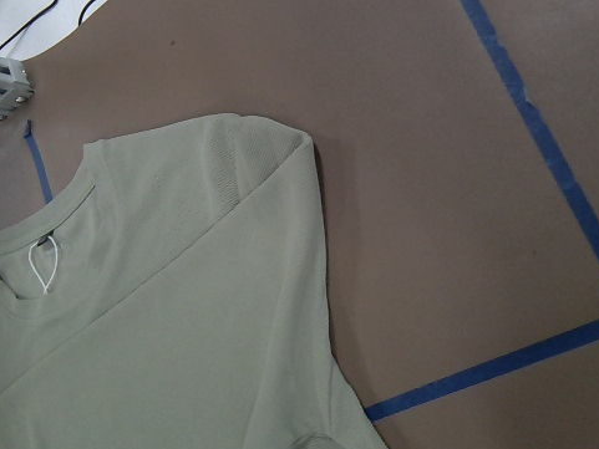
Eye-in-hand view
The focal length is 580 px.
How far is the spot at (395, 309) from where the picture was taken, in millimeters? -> 371
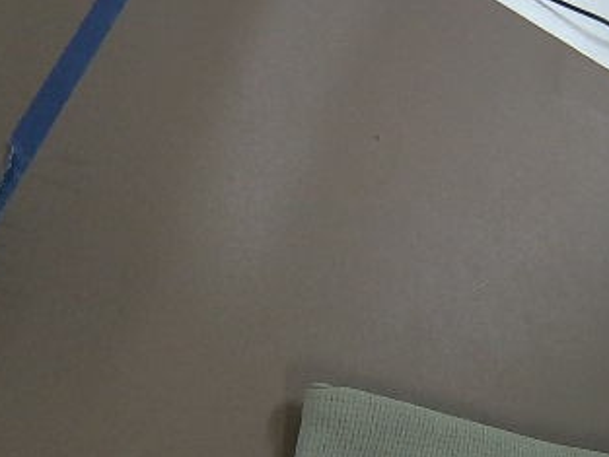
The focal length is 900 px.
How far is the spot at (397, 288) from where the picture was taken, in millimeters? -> 368
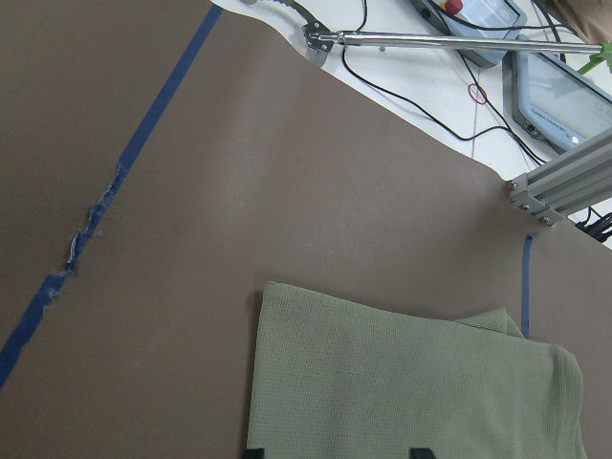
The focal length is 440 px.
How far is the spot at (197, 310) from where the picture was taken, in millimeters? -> 303
